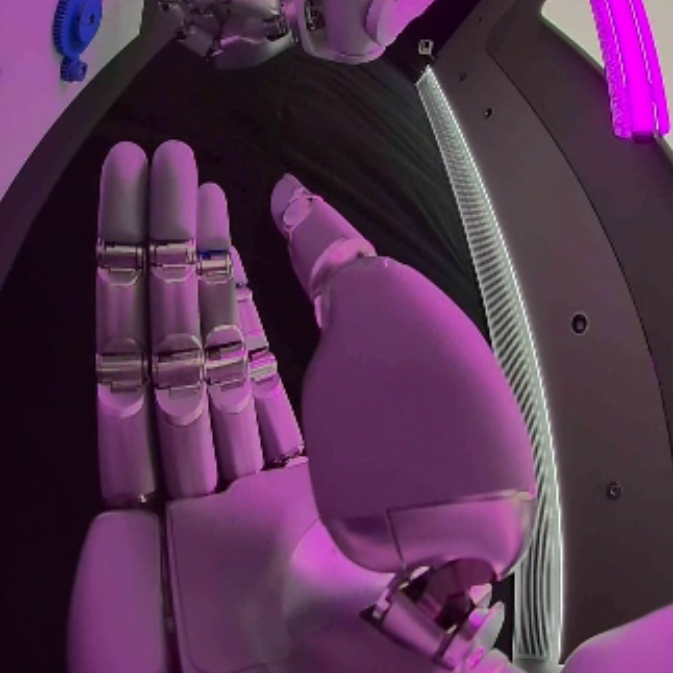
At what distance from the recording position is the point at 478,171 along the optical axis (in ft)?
5.78

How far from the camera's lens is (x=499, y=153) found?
161.0 cm

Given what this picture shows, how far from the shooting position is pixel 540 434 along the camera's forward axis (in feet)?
3.82

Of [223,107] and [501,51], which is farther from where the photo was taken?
[501,51]

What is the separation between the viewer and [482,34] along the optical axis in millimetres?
1756

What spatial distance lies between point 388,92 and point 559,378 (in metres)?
1.89

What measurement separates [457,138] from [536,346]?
4.750 ft

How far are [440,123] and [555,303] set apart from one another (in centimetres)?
160.7

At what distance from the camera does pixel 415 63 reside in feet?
7.85

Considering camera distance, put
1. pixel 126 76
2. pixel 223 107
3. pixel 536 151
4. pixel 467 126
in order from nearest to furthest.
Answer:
pixel 126 76, pixel 223 107, pixel 536 151, pixel 467 126

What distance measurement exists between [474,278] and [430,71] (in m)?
2.04

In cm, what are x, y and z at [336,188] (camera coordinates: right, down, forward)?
(0.5, -46.7, 105.0)

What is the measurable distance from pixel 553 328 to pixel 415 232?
2.710 feet

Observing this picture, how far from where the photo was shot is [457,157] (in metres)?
1.89

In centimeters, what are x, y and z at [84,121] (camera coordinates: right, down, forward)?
(-30.9, -20.7, 21.5)

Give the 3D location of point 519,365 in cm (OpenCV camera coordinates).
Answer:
(95.4, 13.8, 130.9)

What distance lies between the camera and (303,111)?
1.07 metres

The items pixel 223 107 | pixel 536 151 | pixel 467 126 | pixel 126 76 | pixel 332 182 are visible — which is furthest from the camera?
pixel 467 126

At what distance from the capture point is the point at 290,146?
3.123ft

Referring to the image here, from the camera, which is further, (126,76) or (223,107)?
(223,107)

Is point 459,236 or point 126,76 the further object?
point 459,236

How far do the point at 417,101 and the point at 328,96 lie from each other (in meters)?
1.46

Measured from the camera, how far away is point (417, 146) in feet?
5.73
